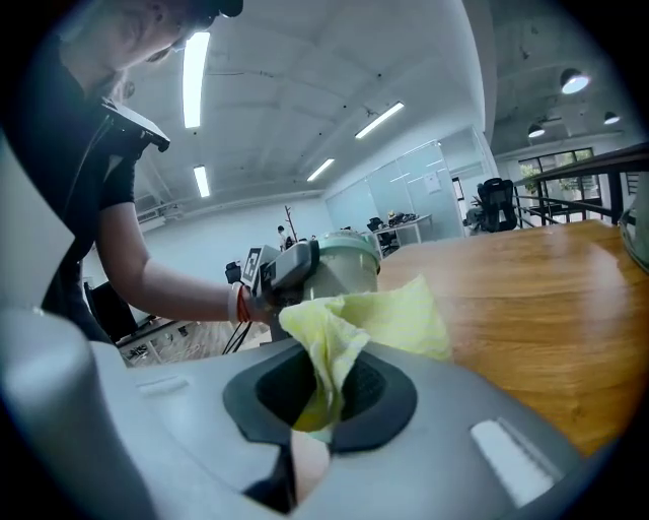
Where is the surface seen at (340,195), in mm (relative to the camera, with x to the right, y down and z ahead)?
(578, -2250, 5107)

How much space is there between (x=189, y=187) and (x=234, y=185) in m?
1.454

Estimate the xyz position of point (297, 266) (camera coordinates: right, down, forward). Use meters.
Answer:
(-0.021, 0.006, 0.125)

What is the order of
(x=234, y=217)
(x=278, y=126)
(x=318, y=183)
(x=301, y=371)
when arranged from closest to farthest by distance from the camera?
(x=301, y=371) → (x=278, y=126) → (x=234, y=217) → (x=318, y=183)

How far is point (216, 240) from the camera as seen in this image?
422.8cm

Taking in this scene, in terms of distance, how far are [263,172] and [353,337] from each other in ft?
18.088

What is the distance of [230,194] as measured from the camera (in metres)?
4.313

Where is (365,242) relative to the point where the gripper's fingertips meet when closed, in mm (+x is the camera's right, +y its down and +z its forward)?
(52, -72, 53)

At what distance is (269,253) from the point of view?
0.211 meters

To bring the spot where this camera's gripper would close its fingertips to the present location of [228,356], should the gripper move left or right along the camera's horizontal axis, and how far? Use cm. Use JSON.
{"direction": "left", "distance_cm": 4.3}

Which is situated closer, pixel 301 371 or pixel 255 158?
pixel 301 371

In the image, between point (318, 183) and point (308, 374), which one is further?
point (318, 183)

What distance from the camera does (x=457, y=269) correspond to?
1.130 ft

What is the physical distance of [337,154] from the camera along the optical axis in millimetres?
4450

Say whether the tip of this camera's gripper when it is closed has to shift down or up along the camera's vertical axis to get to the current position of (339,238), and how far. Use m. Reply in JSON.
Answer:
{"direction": "up", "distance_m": 0.075}

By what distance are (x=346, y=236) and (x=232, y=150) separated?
4.499 m

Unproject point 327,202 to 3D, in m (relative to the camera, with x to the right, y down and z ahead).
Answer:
(0.128, -2.209, 5.702)

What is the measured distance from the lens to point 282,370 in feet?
0.219

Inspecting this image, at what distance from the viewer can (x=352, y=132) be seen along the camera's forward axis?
341.6 centimetres

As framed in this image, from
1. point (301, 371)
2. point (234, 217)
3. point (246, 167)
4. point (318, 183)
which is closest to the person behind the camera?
point (301, 371)

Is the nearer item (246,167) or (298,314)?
(298,314)

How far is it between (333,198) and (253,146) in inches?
123.78

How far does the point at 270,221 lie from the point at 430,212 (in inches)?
188.13

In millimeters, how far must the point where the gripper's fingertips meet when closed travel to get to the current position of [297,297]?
86

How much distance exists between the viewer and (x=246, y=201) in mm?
4557

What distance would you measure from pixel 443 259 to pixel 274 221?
5.259 metres

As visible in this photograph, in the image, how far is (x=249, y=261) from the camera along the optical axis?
225 millimetres
